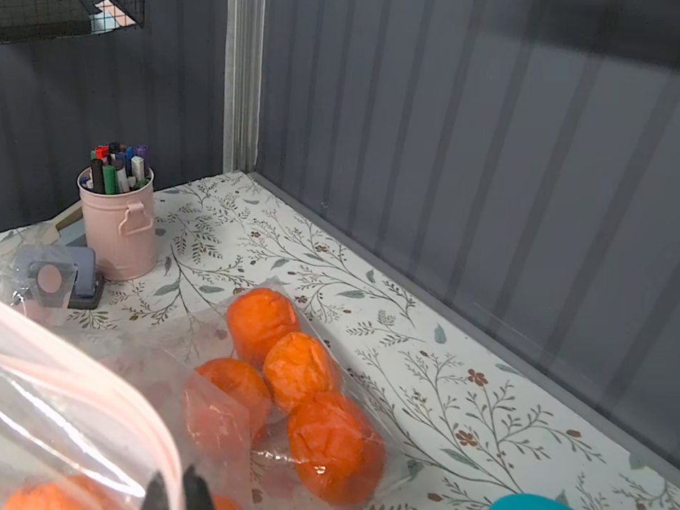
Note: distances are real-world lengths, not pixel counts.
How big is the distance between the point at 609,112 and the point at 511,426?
0.875 ft

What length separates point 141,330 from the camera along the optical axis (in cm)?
50.3

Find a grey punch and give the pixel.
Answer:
[56,278]

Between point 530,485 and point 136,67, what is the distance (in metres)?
0.662

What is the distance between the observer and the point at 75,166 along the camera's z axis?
67.6 cm

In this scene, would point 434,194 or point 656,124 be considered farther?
point 434,194

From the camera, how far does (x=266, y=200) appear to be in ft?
2.559

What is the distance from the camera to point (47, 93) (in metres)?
0.601

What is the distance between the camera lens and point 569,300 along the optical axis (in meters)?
0.576

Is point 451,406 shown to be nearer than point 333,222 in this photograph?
Yes

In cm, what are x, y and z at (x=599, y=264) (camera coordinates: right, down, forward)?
(22.3, 0.6, 54.5)

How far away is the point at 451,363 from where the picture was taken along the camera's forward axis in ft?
1.837

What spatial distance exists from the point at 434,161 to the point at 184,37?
16.07 inches

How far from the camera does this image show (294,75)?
0.776 meters

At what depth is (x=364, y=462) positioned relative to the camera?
1.280ft

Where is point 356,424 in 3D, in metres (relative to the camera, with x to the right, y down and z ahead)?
(0.008, 0.119, 0.396)

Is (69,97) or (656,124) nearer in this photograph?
(656,124)

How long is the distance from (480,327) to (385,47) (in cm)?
33.4
